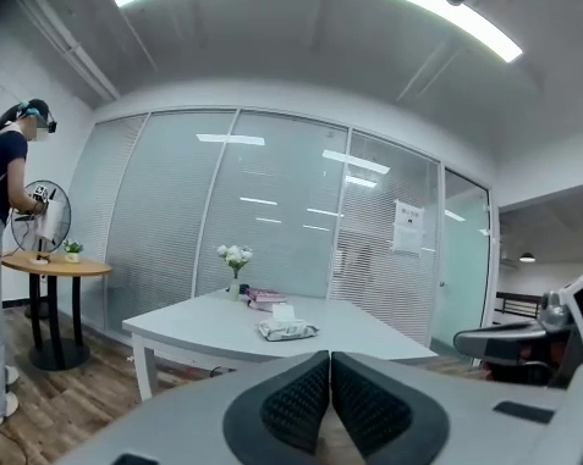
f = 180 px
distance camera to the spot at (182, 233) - 61.5 in
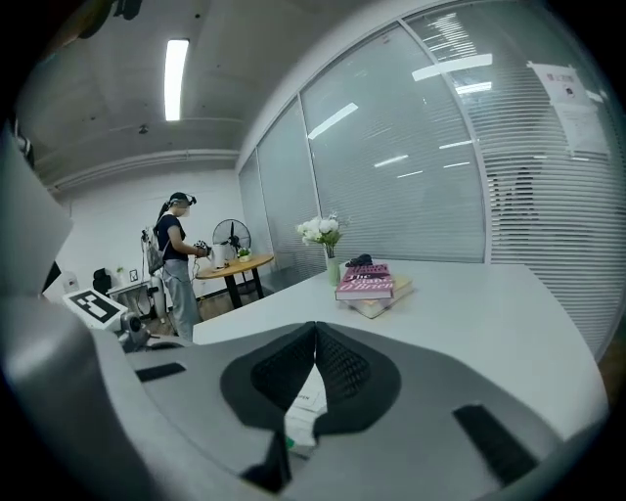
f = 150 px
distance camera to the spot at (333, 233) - 21.7 in
